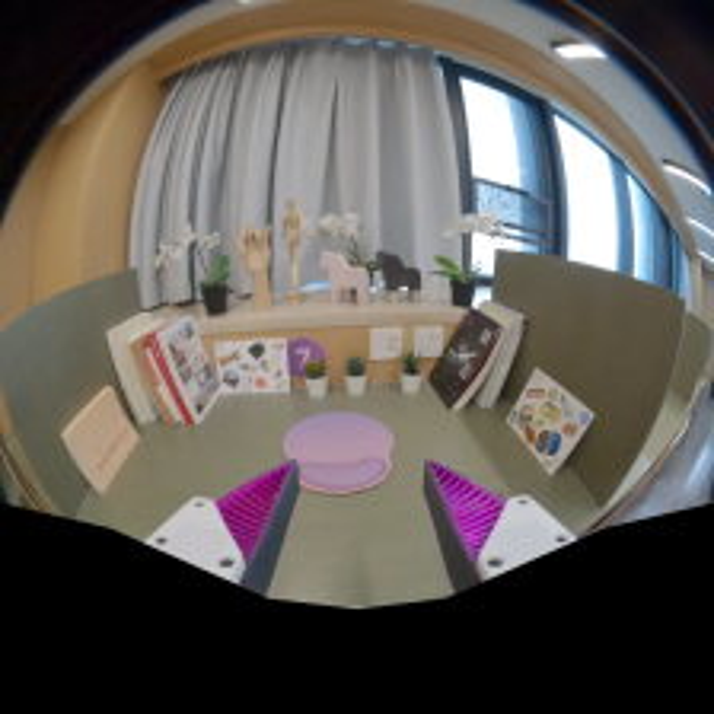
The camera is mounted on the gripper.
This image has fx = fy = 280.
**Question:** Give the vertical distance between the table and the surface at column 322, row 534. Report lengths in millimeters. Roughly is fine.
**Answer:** roughly 0 millimetres

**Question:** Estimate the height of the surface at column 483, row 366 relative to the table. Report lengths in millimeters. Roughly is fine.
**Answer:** roughly 122 millimetres

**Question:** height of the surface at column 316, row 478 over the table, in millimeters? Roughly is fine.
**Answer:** roughly 18 millimetres

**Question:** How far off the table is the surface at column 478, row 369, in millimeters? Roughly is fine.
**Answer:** roughly 113 millimetres

